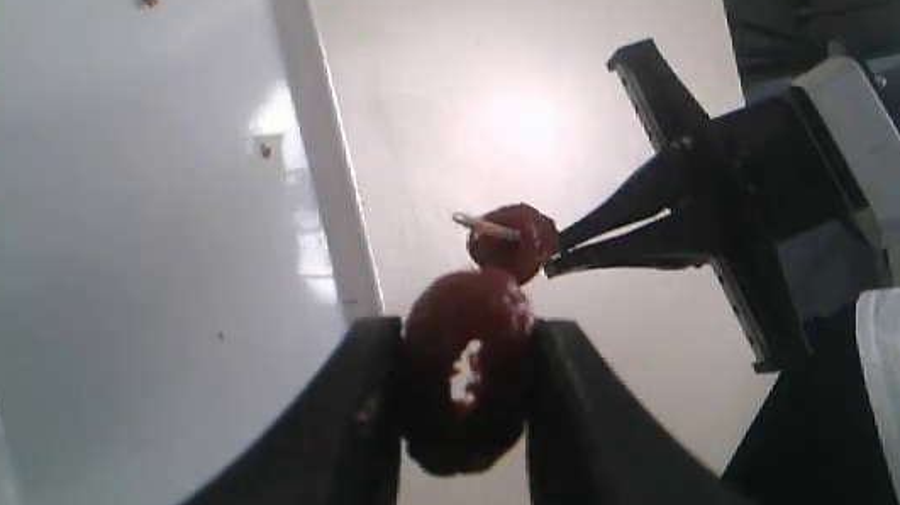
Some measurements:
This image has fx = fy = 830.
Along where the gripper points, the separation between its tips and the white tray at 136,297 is 0.175 m.
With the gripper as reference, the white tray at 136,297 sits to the left.
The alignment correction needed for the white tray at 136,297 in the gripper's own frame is 0.124 m to the left and 0.088 m down.
